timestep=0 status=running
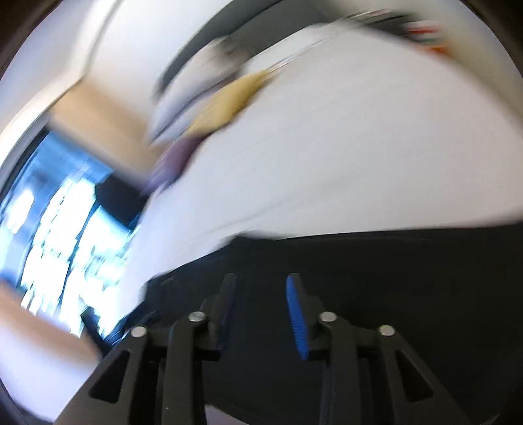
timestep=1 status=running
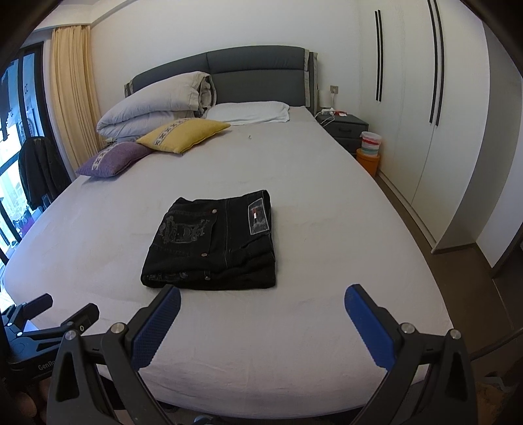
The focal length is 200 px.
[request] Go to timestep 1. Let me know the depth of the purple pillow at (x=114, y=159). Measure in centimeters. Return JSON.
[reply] {"answer_cm": 79.3}
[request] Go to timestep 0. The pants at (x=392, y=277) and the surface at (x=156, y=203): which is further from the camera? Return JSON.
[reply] {"answer": "surface at (x=156, y=203)"}
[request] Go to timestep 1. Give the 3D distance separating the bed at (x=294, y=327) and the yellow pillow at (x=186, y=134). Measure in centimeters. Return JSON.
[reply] {"answer_cm": 101.5}
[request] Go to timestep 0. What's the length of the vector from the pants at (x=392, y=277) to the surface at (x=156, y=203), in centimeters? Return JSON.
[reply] {"answer_cm": 115.8}
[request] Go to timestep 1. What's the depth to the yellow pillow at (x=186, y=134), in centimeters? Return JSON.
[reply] {"answer_cm": 92.4}
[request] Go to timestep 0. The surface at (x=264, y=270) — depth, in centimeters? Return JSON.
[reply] {"answer_cm": 24.0}
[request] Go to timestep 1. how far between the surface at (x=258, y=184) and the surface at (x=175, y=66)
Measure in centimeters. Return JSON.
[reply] {"answer_cm": 187.1}
